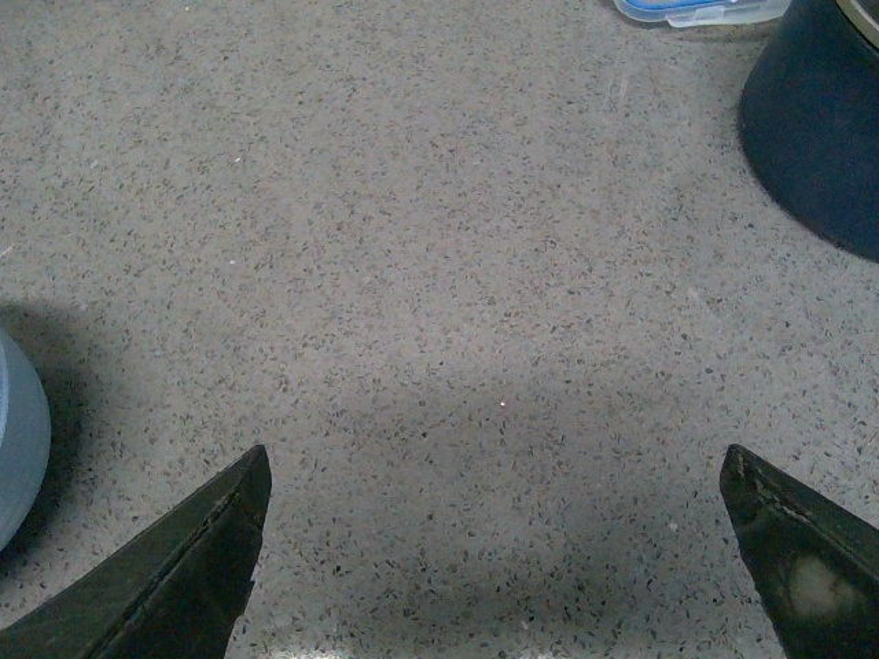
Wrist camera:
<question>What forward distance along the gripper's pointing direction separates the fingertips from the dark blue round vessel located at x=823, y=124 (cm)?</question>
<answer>16.3 centimetres</answer>
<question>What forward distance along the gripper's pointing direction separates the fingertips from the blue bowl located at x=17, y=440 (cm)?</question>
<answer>6.2 centimetres</answer>
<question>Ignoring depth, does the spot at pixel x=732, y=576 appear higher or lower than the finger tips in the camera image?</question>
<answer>lower</answer>
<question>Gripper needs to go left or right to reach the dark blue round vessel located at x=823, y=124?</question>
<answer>right</answer>
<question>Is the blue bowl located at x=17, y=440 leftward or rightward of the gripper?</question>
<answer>left</answer>
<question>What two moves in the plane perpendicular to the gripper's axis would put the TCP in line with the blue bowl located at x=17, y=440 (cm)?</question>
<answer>left: 14.8 centimetres; down: 5.0 centimetres</answer>
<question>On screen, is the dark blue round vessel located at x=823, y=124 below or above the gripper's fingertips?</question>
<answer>above</answer>
